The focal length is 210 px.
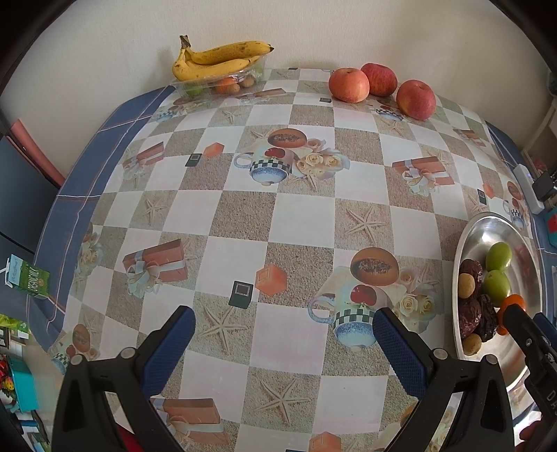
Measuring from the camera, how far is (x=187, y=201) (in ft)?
0.788

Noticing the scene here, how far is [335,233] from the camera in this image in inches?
8.32

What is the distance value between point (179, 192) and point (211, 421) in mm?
267

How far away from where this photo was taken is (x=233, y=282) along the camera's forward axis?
0.653 feet

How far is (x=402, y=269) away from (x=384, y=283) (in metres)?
0.026

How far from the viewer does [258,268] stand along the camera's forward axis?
203 millimetres

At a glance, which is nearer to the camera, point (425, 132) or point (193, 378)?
point (193, 378)

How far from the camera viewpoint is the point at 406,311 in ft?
0.579

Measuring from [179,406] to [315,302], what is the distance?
0.580 ft

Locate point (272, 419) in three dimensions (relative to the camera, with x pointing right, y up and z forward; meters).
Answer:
(-0.009, -0.158, 0.147)

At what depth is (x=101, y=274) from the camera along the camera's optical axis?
0.210 m

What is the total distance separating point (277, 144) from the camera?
26.2cm

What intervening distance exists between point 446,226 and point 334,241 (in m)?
0.151

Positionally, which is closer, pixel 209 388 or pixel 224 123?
pixel 209 388

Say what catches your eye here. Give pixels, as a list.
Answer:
- green carton [30,278]
- bowl [487,217]

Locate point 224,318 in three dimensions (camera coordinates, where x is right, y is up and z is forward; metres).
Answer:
(-0.054, -0.069, 0.187)

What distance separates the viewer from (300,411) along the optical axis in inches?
5.87

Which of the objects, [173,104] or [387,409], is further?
[173,104]
